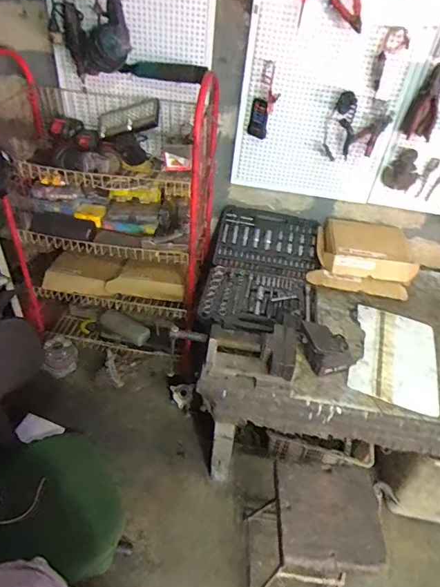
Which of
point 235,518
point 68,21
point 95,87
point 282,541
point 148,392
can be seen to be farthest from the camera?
point 148,392

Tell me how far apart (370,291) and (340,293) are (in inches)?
3.96

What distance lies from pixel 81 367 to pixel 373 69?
4.867ft

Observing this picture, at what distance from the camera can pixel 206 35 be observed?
120.3 centimetres

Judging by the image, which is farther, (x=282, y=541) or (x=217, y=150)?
(x=217, y=150)

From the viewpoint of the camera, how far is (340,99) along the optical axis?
1.26 m

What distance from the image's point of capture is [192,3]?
1.15 meters

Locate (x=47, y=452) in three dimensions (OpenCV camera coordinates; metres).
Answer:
(-0.488, 0.448, 1.242)

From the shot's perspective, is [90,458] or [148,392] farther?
[148,392]

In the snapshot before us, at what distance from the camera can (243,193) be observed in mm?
1598

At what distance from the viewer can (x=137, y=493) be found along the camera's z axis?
1481 millimetres

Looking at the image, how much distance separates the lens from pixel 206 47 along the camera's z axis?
122.6 centimetres

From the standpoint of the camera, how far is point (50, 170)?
4.012ft

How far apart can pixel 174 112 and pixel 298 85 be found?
395 millimetres

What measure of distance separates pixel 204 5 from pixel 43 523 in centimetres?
146.2

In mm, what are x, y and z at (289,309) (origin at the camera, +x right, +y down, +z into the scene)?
(227, 48, 1395)

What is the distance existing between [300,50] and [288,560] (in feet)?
4.33

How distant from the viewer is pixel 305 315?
1.39m

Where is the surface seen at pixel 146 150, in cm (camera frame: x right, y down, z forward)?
(-24.1, -46.9, 137.9)

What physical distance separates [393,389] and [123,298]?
0.95 meters

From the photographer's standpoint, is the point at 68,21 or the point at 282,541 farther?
the point at 68,21

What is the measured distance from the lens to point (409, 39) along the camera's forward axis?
1.16 m

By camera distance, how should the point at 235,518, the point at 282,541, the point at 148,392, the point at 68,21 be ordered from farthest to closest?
the point at 148,392, the point at 235,518, the point at 68,21, the point at 282,541
